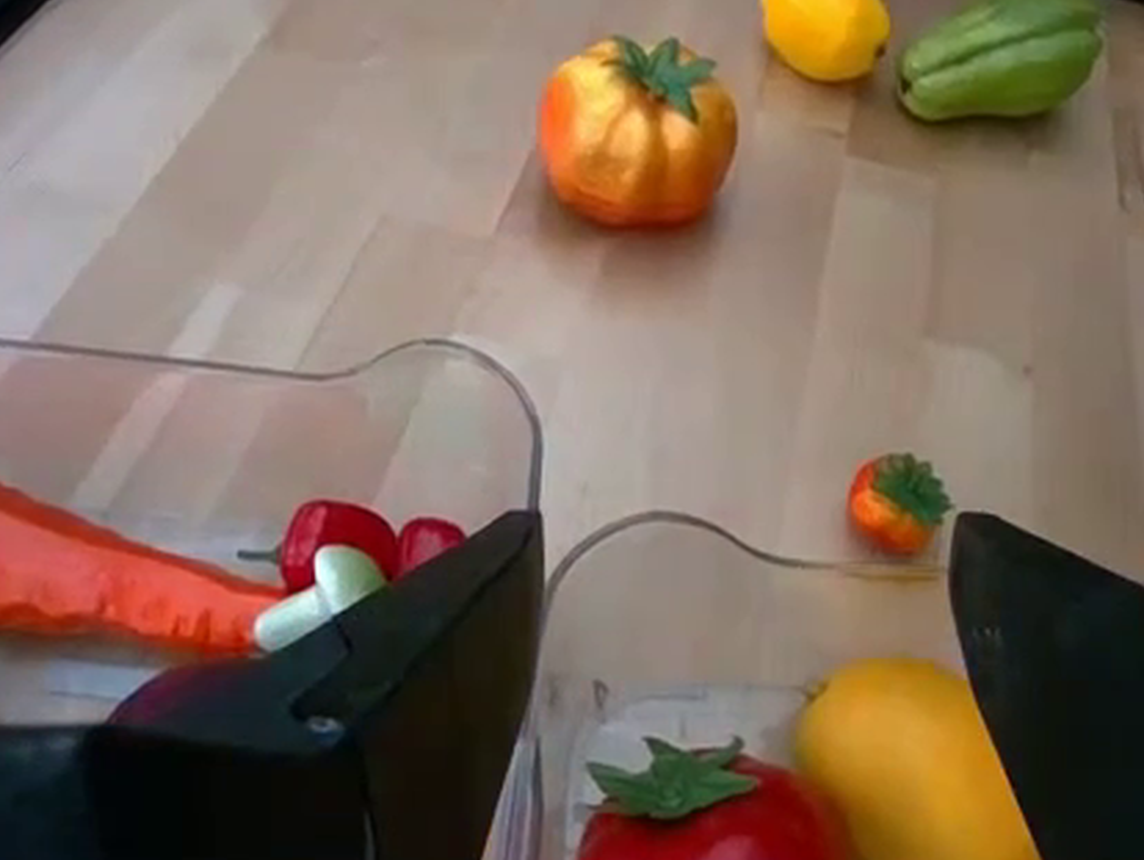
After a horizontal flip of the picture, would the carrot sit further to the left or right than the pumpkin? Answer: right
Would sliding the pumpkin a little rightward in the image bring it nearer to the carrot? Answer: no
